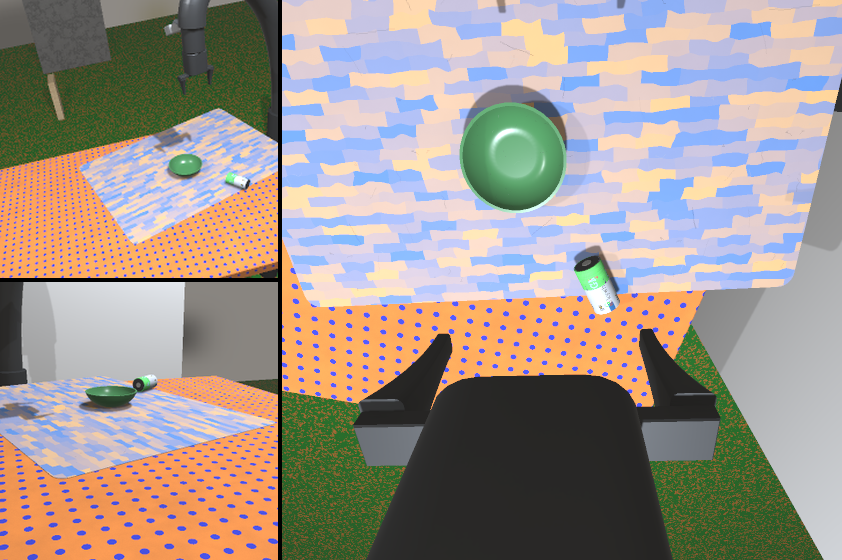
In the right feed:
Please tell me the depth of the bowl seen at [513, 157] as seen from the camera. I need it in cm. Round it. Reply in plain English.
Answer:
The distance between the lens and the bowl seen at [513, 157] is 40 centimetres.
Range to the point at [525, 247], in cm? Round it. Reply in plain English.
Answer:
In this image, the depth of the point at [525, 247] is roughly 44 centimetres.
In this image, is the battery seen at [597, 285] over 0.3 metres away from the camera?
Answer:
yes
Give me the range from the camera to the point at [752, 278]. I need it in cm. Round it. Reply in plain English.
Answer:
In this image, the depth of the point at [752, 278] is roughly 46 centimetres.
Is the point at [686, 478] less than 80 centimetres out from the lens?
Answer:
no
